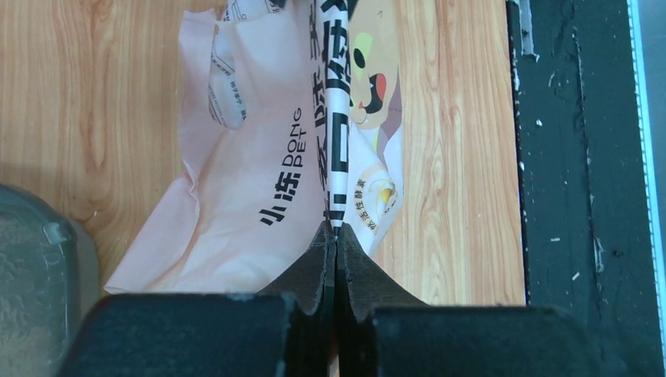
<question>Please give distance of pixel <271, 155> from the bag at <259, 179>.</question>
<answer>about 1.4 centimetres</answer>
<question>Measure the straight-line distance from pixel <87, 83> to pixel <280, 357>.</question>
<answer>about 33.9 centimetres</answer>
